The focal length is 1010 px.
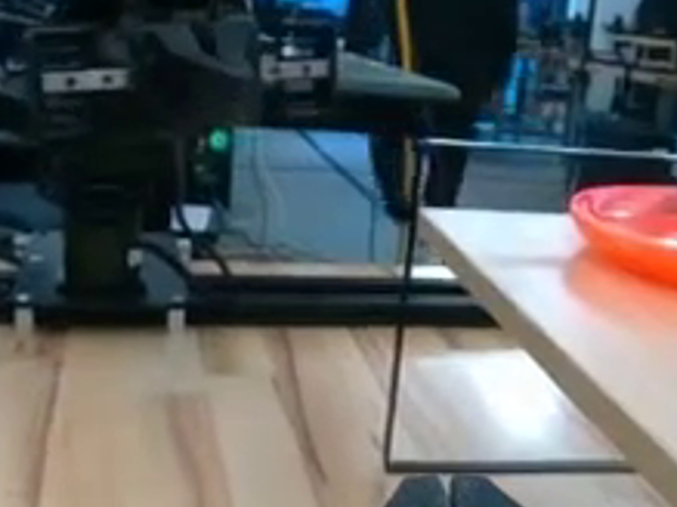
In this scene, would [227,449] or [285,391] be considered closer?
[227,449]

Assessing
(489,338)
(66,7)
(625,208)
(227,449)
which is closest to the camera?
(625,208)

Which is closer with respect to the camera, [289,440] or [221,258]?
[289,440]

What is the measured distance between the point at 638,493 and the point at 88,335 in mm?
396

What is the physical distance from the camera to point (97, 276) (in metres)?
0.73

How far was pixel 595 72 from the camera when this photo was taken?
4898 mm

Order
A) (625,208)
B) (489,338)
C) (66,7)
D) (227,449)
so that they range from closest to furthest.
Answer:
(625,208)
(227,449)
(66,7)
(489,338)

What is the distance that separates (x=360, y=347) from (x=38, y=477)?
0.932 feet

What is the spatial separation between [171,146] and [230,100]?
185 millimetres

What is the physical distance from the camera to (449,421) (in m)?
0.62

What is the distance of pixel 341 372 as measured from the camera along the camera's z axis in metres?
0.68

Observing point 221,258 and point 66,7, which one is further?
point 221,258

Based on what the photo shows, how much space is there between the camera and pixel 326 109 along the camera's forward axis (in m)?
0.63

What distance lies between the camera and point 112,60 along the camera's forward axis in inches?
22.28

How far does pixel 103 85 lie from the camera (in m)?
0.56

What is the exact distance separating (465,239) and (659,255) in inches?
3.61

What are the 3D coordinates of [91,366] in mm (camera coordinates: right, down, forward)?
(-163, 75, 659)

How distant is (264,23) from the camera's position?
24.37 inches

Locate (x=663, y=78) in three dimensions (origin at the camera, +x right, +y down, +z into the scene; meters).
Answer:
(1.453, -0.771, 4.511)

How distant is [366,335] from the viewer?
2.501ft

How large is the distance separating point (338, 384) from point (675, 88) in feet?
13.67

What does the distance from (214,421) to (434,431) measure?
132 mm

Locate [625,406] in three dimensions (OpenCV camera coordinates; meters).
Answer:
(0.081, 0.043, 0.277)
